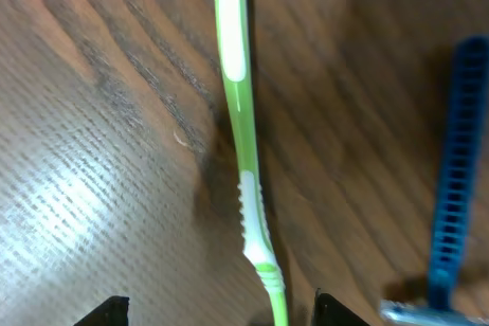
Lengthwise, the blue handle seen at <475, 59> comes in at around 10.6 cm.
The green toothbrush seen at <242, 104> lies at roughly 12.2 cm from the camera.
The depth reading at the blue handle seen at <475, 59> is 11.7 cm.
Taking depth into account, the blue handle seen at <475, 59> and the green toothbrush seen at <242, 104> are 8.1 cm apart.
